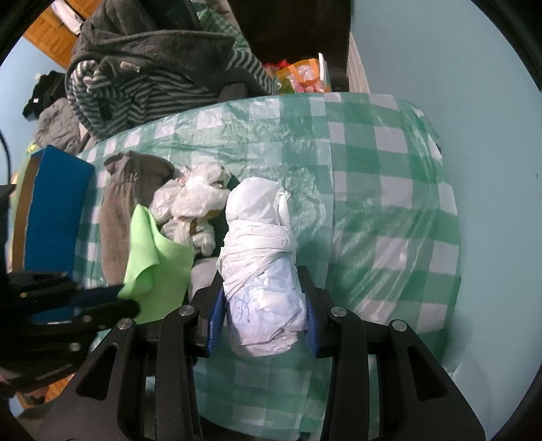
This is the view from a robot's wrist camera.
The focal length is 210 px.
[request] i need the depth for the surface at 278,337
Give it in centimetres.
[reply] Close to 8.2 centimetres.
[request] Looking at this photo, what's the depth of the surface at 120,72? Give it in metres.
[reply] It's roughly 0.302 metres from the lens.
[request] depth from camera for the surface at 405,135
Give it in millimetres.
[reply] Close to 174 millimetres.
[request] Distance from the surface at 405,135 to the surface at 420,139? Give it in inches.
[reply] Close to 0.8 inches.
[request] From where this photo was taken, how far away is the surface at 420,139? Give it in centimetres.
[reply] Approximately 16.7 centimetres.
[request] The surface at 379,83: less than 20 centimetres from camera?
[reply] no
